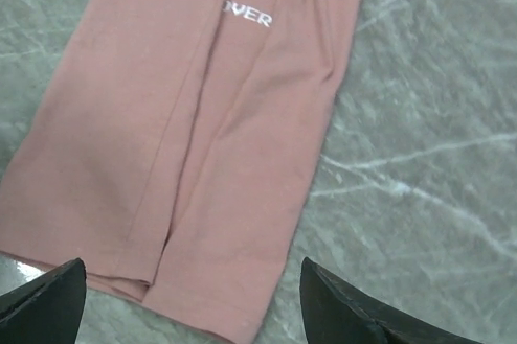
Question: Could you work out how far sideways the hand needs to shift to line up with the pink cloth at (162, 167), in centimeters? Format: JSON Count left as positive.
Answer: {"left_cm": 3.3}

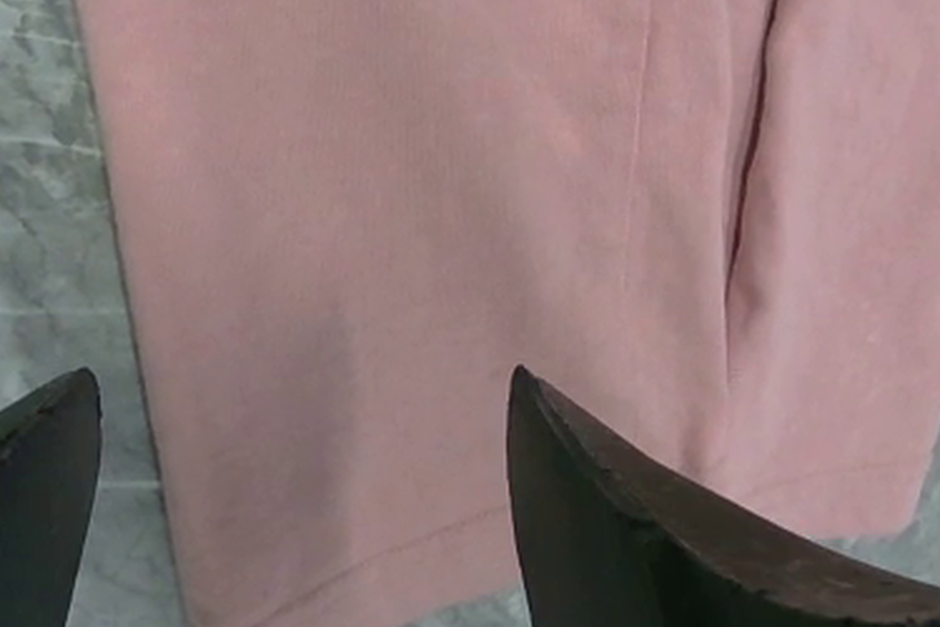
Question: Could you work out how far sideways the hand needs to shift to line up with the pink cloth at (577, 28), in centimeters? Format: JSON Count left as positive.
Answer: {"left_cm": -5.6}

